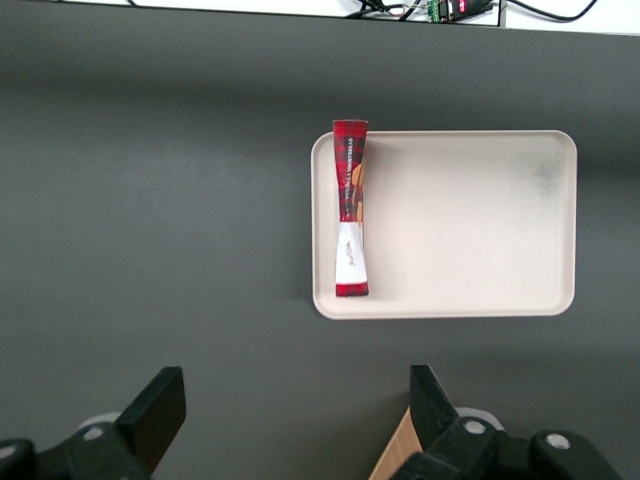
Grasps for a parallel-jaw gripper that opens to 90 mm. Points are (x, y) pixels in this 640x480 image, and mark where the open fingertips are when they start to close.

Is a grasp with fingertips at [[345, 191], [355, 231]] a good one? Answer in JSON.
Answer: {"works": false, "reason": "too_narrow"}

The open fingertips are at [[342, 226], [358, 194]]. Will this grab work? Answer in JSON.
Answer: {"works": false, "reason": "too_narrow"}

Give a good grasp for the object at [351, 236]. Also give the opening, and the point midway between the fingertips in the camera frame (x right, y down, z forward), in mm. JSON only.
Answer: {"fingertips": [[330, 211], [370, 211]], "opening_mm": 51, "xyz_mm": [35, -42, 486]}

